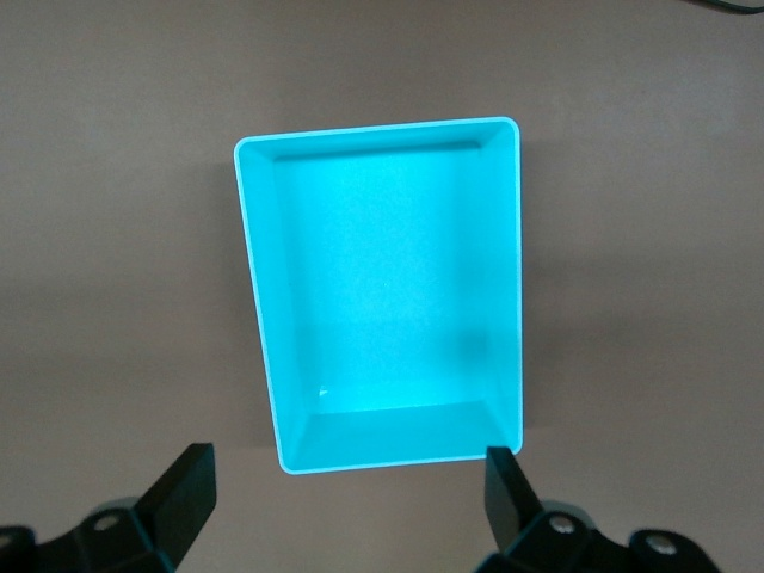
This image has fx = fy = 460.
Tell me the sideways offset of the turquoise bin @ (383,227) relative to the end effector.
It's 0.012 m to the right.
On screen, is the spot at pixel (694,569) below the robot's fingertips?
Yes.
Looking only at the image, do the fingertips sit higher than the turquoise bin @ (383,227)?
No.
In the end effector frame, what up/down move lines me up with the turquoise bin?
Just 0.085 m up.
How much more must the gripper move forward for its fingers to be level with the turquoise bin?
Close to 0.289 m.
